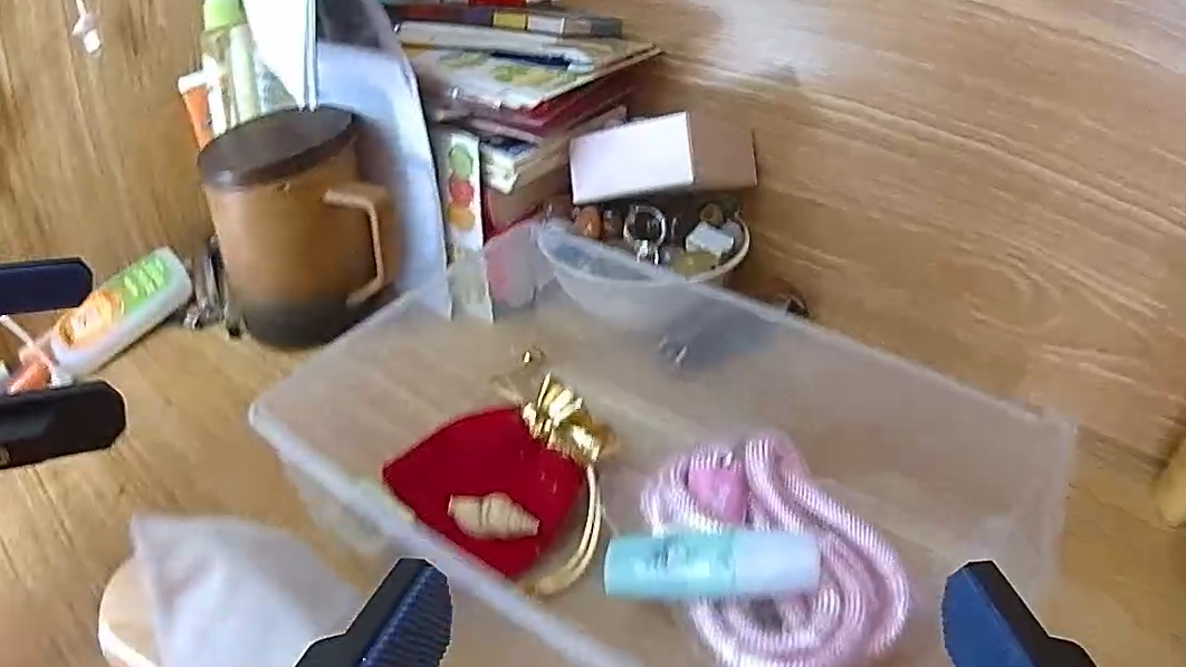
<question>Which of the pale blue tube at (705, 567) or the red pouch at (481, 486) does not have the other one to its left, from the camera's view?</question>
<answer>The red pouch.</answer>
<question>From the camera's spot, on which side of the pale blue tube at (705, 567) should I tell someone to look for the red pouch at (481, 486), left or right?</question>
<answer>Left.</answer>
